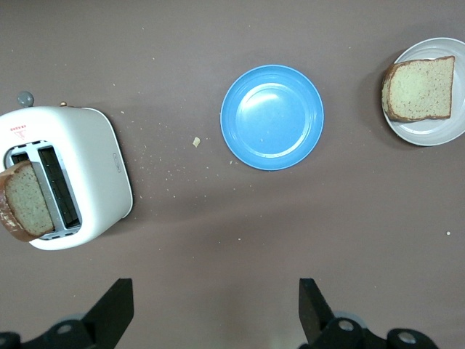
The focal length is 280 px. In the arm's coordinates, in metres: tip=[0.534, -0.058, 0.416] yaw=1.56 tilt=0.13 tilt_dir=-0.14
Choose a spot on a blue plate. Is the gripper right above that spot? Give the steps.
Blue plate: at (272, 116)
Going straight down, the gripper lands at: (233, 163)
Error right in the image ≈ 0.078 m
Error up in the image ≈ 0.094 m
Image right, in the arm's axes = (cos(yaw), sin(yaw)) = (cos(1.56), sin(1.56)) = (0.011, 1.000)
Image up, in the arm's axes = (-sin(yaw), cos(yaw)) = (-1.000, 0.011)
Move = error right × image right + error up × image up = 0.078 × (0.011, 1.000) + 0.094 × (-1.000, 0.011) = (-0.093, 0.079) m
Goal = tip + move = (0.534, -0.058) + (-0.093, 0.079) = (0.441, 0.021) m
Length of the move = √((-0.093)² + 0.079²) = 0.122 m
Lined up (within 0.02 m)? 0.122 ≥ 0.02, so no
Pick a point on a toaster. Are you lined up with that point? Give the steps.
Toaster: at (70, 145)
Going straight down, the gripper lands at: (233, 163)
Error right in the image ≈ -0.238 m
Error up in the image ≈ 0.057 m
Image right, in the arm's axes = (cos(yaw), sin(yaw)) = (cos(1.56), sin(1.56)) = (0.011, 1.000)
Image up, in the arm's axes = (-sin(yaw), cos(yaw)) = (-1.000, 0.011)
Move = error right × image right + error up × image up = -0.238 × (0.011, 1.000) + 0.057 × (-1.000, 0.011) = (-0.060, -0.237) m
Goal = tip + move = (0.534, -0.058) + (-0.060, -0.237) = (0.474, -0.295) m
Length of the move = √((-0.060)² + (-0.237)²) = 0.244 m
Lined up (within 0.02 m)? 0.244 ≥ 0.02, so no
